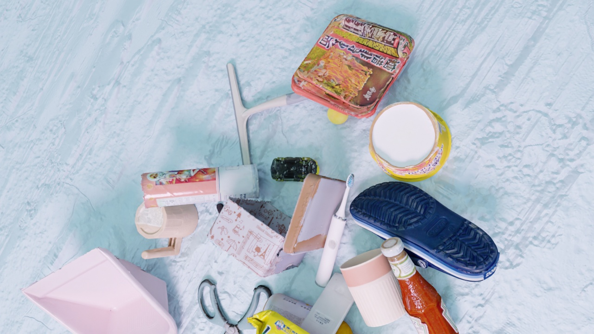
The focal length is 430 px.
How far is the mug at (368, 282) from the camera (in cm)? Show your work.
Edges: (358, 254), (390, 323)
Actual size across the line of sight ≈ 12.9 cm
Size in the image = √((390 − 358)² + (323 − 254)²) = 76 px
Distance = focal length × actual size ÷ size in the image = 430 × 12.9 ÷ 76 = 73.0 cm
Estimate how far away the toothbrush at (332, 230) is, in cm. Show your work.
Edges: (351, 174), (320, 286)
Actual size across the line of sight ≈ 20.8 cm
Size in the image = √((351 − 320)² + (286 − 174)²) = 116 px
Distance = focal length × actual size ÷ size in the image = 430 × 20.8 ÷ 116 = 77.1 cm
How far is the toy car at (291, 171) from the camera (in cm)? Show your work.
Edges: (270, 169), (319, 169)
Actual size across the line of sight ≈ 9.4 cm
Size in the image = 319 − 270 = 49 px
Distance = focal length × actual size ÷ size in the image = 430 × 9.4 ÷ 49 = 82.5 cm
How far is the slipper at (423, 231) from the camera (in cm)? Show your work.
Edges: (363, 190), (491, 274)
Actual size across the line of sight ≈ 25.4 cm
Size in the image = √((491 − 363)² + (274 − 190)²) = 153 px
Distance = focal length × actual size ÷ size in the image = 430 × 25.4 ÷ 153 = 71.4 cm
